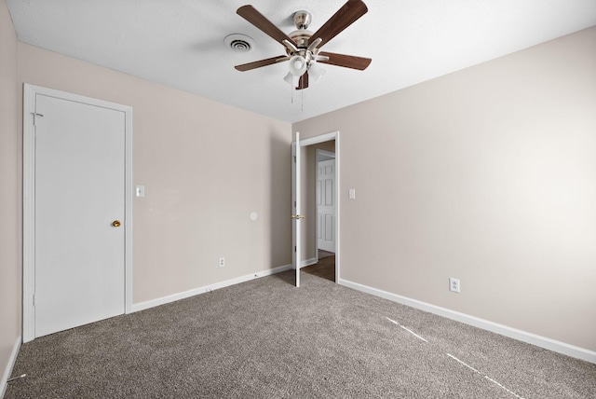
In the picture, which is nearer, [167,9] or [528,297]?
[167,9]

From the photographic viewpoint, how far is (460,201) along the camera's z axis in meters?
2.46

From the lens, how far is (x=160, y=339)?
6.93ft

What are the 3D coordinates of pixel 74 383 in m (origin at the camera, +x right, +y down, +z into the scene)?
(-1.44, 1.19, 1.62)

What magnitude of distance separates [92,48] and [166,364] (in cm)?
259

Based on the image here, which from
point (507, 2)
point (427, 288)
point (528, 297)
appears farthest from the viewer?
point (427, 288)

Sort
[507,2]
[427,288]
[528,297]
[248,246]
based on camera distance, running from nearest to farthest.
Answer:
[507,2] < [528,297] < [427,288] < [248,246]

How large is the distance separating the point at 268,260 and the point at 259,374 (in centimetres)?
221

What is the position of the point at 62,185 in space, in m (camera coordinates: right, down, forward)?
(-2.06, -0.13, 2.20)

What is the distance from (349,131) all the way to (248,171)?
152cm

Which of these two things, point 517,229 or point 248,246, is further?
point 248,246

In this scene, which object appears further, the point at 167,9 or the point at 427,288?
the point at 427,288

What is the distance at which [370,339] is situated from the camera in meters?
2.12

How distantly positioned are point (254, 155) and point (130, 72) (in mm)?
1692

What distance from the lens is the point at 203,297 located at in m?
2.98

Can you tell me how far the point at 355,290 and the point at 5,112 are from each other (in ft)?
11.7

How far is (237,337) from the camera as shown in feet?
7.11

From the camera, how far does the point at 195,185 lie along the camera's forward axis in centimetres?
308

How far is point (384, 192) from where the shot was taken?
9.91 feet

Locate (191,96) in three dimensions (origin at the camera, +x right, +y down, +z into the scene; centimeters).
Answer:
(-129, -124, 304)

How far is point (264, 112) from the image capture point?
12.0 ft

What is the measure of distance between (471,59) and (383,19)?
1087mm

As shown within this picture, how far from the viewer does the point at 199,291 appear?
10.2ft
